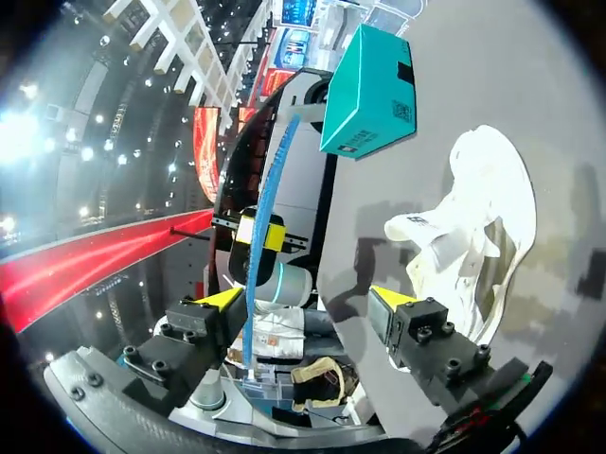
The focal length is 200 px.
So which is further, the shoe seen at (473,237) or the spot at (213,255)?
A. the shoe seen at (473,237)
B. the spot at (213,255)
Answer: B. the spot at (213,255)
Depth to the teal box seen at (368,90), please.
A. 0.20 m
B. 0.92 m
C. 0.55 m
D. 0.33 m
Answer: D. 0.33 m
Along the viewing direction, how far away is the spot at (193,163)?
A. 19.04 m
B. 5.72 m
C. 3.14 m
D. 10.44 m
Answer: B. 5.72 m
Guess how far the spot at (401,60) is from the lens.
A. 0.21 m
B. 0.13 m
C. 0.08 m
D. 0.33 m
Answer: D. 0.33 m
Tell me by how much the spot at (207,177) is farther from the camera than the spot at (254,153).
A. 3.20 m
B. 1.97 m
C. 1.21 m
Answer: A. 3.20 m
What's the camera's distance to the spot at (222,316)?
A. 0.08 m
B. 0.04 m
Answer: A. 0.08 m
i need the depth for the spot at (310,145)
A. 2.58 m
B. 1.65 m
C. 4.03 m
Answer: A. 2.58 m
